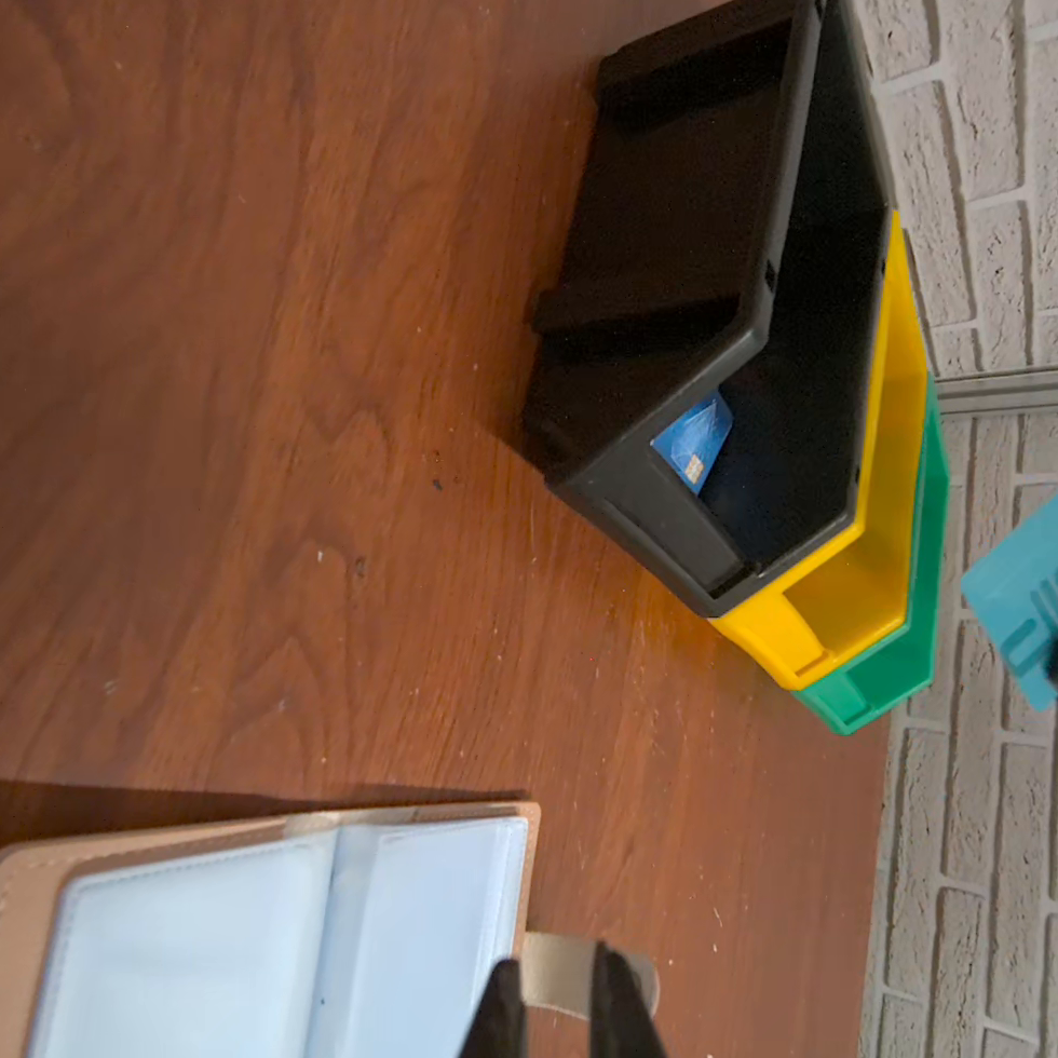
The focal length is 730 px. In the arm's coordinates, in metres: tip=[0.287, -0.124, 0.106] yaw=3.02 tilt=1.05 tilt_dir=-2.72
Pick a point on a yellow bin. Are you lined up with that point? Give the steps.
Yellow bin: at (851, 613)
Where the gripper would land if lowered straight down: (183, 827)
Error right in the image ≈ 0.322 m
Error up in the image ≈ 0.024 m
Image right, in the arm's axes = (cos(yaw), sin(yaw)) = (cos(3.02), sin(3.02)) = (-0.993, 0.121)
Image up, in the arm's axes = (-sin(yaw), cos(yaw)) = (-0.121, -0.993)
Move = error right · image right + error up · image up = 0.322 · (-0.993, 0.121) + 0.024 · (-0.121, -0.993) = (-0.323, 0.015) m
Goal = tip + move = (0.287, -0.124) + (-0.323, 0.015) = (-0.036, -0.109) m
Length of the move = √((-0.323)² + 0.015²) = 0.323 m
Lined up (within 0.02 m)? 0.323 ≥ 0.02, so no
